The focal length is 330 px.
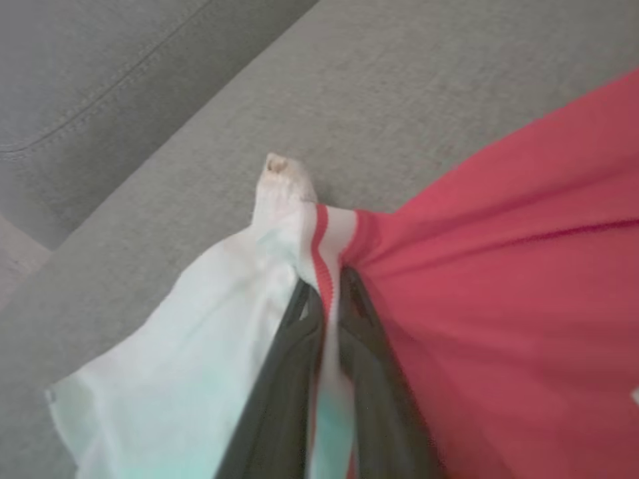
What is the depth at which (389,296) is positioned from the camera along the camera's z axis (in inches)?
4.02

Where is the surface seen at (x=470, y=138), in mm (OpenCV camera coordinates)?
(56, -38, 120)

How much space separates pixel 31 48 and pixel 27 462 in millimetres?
272

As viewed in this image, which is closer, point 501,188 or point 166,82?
point 501,188

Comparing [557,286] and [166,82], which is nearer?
[557,286]

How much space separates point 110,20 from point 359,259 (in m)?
0.265

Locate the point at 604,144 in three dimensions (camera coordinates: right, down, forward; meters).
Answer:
(0.090, -0.030, 0.098)

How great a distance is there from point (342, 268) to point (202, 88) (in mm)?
225

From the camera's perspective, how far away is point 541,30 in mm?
135

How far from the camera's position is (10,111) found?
0.231 metres

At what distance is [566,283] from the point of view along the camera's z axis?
90 millimetres

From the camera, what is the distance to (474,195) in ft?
0.336

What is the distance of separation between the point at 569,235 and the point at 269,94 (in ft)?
0.444

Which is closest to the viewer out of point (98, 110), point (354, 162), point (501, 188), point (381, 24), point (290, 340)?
point (290, 340)

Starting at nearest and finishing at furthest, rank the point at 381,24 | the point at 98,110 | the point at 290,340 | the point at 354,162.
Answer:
the point at 290,340 < the point at 354,162 < the point at 381,24 < the point at 98,110

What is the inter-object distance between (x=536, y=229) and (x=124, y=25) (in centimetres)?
29.0

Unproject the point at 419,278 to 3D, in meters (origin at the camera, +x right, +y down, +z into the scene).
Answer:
(0.032, 0.012, 0.102)

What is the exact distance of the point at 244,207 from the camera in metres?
0.130

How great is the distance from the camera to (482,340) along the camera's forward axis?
8.9 centimetres

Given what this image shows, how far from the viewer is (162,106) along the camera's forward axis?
24.6 cm

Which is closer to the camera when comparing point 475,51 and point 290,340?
point 290,340

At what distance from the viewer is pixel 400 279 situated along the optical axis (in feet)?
0.341

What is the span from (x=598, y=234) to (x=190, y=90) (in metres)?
0.268
